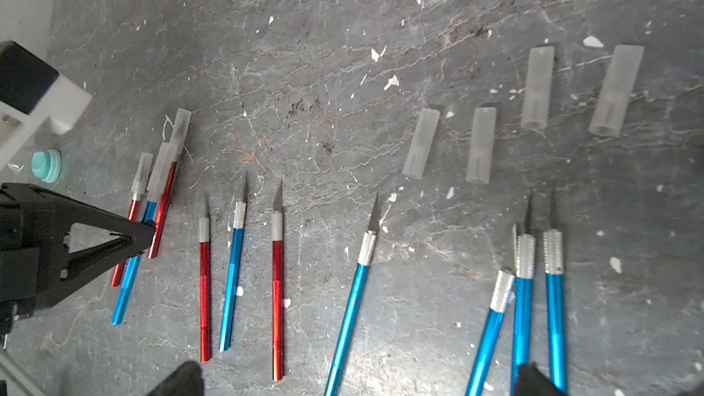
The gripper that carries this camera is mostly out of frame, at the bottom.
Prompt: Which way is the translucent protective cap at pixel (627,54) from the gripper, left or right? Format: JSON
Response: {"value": "right"}

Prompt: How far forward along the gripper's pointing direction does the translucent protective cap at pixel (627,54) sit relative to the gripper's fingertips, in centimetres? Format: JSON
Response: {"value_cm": 10.8}

